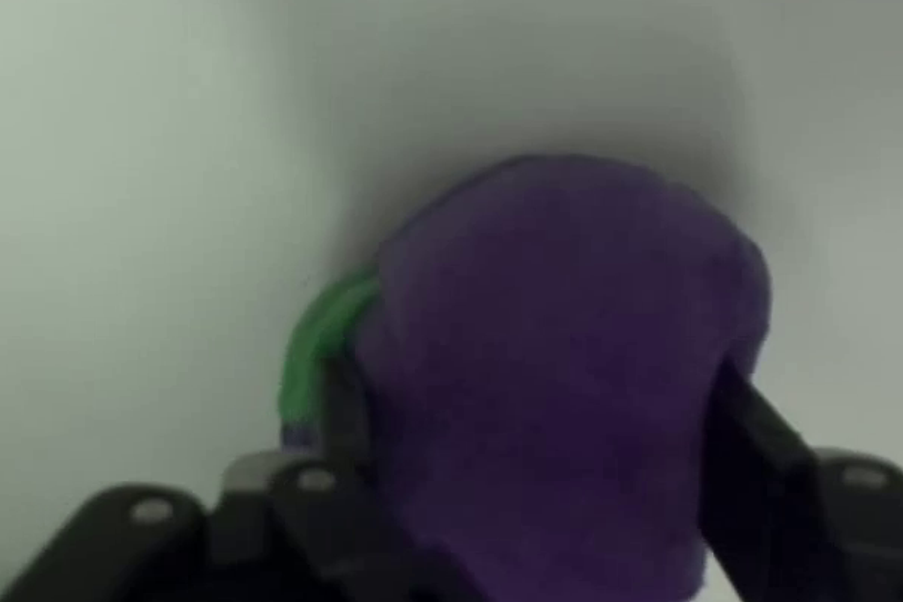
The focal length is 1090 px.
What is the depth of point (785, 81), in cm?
18.4
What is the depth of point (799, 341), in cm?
20.9
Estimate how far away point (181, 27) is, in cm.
17.5
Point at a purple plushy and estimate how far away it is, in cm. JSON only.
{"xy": [569, 368], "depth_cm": 15.5}
